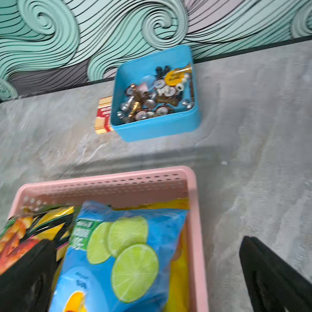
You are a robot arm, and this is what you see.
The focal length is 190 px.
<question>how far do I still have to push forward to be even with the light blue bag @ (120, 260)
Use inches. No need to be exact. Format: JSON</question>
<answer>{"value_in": 2}</answer>
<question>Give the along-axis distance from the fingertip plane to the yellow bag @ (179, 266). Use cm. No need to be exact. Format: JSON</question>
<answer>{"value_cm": 9}</answer>
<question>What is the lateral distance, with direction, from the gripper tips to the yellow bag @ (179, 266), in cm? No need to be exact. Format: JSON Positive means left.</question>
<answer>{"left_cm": -4}</answer>
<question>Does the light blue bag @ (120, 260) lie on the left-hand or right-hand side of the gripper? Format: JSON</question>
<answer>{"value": "left"}</answer>
